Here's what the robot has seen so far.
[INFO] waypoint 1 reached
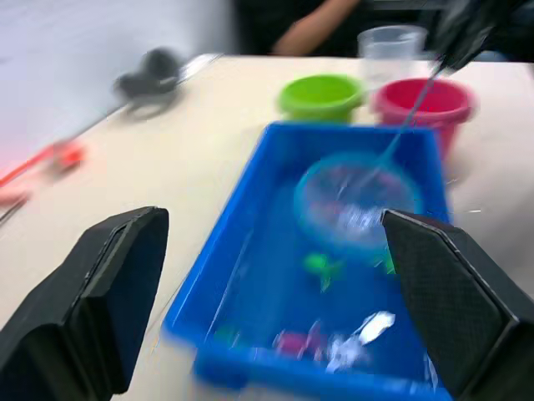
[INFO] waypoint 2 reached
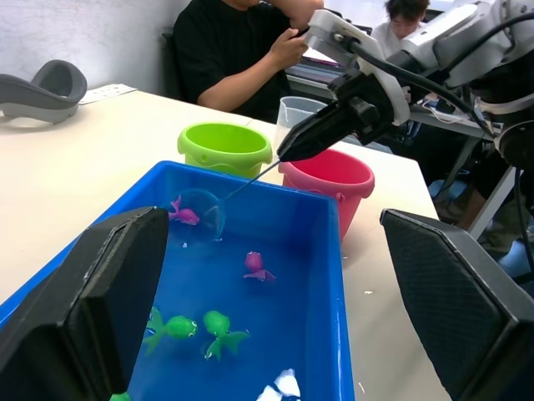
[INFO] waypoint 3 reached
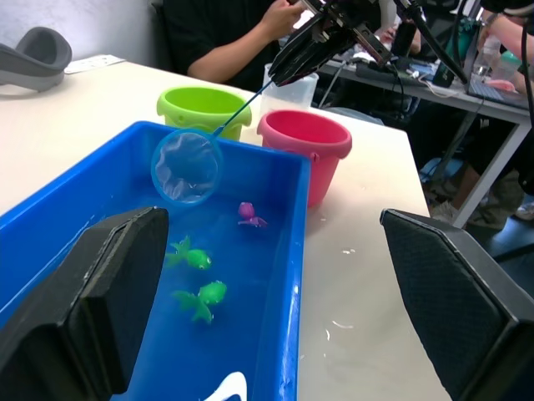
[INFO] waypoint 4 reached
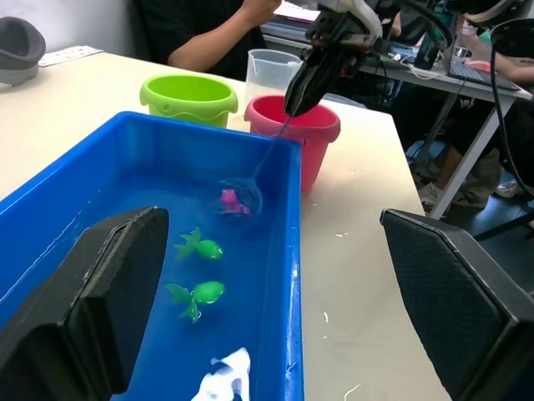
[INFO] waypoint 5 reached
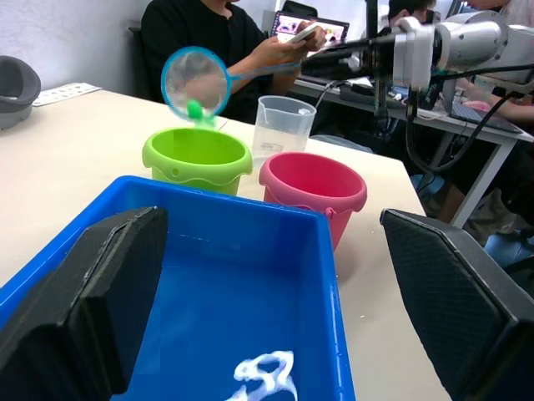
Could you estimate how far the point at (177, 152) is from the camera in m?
0.41
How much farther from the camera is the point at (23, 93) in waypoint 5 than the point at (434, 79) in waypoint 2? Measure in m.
0.34
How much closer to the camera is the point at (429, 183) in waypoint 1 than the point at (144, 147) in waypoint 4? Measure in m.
0.05
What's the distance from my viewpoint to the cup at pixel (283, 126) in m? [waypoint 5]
0.54
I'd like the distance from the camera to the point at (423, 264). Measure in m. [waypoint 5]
0.08
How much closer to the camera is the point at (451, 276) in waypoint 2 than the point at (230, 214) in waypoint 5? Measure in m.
0.25
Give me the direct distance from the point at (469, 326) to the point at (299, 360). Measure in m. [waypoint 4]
0.10
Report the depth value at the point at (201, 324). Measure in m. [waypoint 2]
0.26
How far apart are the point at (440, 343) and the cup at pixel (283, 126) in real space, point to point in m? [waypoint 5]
0.50
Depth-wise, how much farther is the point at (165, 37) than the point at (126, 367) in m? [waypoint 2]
1.01
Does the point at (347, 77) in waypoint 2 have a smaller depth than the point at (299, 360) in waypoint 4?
no
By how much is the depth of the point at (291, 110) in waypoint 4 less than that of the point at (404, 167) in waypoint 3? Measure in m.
0.25
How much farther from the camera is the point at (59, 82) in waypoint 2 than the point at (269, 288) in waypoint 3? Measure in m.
0.43
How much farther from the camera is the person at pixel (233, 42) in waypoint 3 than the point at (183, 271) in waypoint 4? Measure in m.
0.74
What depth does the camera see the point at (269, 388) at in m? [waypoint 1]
0.24
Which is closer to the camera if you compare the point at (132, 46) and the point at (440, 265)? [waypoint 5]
point at (440, 265)
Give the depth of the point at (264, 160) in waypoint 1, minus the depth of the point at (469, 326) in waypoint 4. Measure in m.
0.31
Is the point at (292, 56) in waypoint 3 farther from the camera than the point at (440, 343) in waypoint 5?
yes
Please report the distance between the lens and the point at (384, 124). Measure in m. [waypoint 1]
0.41
